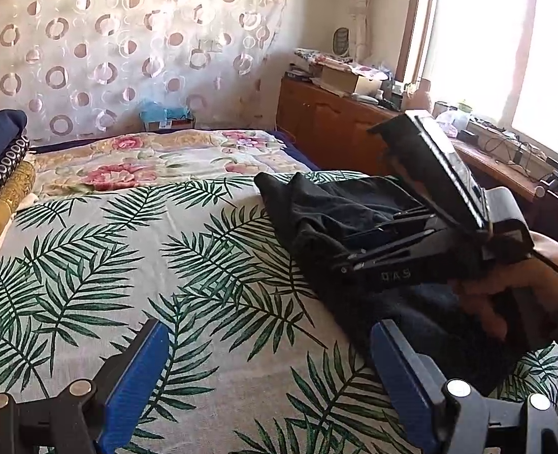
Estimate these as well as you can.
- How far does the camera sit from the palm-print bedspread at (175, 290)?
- approximately 24.4 centimetres
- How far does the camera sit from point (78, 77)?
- approximately 144.4 centimetres
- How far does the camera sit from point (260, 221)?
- approximately 35.2 centimetres
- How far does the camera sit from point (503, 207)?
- approximately 16.6 centimetres
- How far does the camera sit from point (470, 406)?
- approximately 5.9 centimetres
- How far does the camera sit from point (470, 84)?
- approximately 142.8 centimetres
